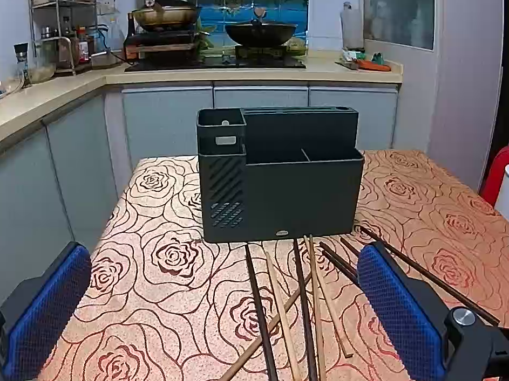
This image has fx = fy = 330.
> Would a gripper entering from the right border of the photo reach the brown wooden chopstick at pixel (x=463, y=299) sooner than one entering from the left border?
yes
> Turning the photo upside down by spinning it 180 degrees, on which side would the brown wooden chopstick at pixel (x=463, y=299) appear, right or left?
left
